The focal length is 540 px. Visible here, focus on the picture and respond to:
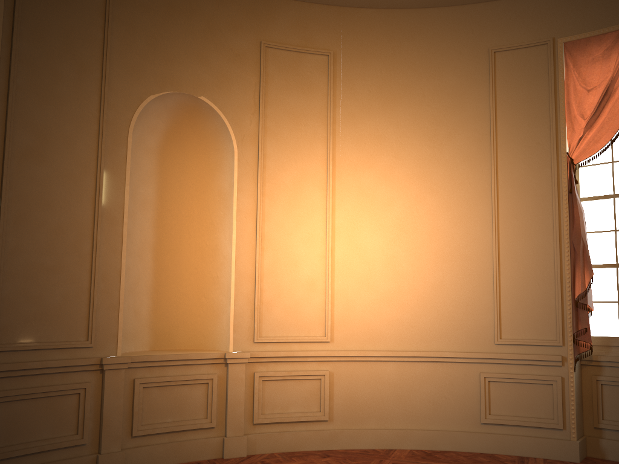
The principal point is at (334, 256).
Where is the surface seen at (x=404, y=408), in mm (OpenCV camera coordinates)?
(647, 1403, 4964)

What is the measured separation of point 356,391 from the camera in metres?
4.97

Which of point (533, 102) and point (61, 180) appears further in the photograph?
point (533, 102)

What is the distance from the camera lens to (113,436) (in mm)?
4081

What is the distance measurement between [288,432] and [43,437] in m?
1.95

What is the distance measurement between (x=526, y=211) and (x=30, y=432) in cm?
437

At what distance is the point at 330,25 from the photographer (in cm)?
528

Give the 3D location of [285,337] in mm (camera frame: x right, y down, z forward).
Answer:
(-442, 734, 4874)

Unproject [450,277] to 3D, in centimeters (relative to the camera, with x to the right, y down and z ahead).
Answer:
(109, 19, 504)

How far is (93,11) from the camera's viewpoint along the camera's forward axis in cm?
423

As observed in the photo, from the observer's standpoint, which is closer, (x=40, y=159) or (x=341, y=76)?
(x=40, y=159)

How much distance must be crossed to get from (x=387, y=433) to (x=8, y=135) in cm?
387

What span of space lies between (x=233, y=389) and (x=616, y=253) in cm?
356

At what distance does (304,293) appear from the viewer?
16.3 feet

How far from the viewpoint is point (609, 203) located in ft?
15.7

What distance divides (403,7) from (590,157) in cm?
232

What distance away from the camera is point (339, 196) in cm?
513

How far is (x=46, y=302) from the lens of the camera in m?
3.84

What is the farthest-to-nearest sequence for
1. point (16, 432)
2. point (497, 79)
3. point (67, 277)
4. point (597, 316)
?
1. point (497, 79)
2. point (597, 316)
3. point (67, 277)
4. point (16, 432)

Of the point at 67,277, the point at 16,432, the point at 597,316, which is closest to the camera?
the point at 16,432

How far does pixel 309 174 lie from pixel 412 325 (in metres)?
1.73

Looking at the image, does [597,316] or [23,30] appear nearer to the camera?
[23,30]

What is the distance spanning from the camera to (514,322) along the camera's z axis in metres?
4.86
